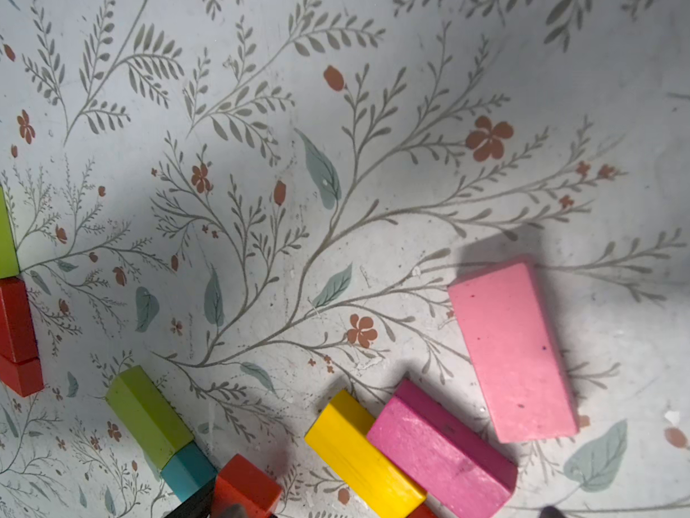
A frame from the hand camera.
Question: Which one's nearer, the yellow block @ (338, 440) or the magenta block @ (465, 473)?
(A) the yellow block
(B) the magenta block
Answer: (B) the magenta block

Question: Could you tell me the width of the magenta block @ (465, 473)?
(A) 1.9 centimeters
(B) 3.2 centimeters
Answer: (B) 3.2 centimeters

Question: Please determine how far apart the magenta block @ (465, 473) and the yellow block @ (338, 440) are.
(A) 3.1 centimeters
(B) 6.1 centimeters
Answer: (B) 6.1 centimeters

